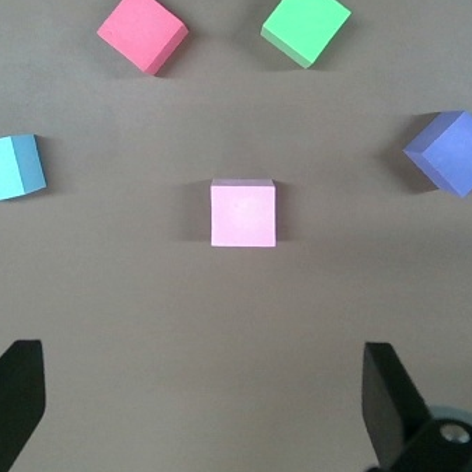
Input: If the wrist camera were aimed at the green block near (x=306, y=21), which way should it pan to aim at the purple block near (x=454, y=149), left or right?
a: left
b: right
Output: b
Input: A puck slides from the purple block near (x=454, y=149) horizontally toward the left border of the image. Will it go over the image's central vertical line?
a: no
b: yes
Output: b
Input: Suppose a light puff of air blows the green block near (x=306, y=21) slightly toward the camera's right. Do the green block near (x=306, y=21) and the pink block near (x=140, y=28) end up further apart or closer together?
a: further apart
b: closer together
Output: a
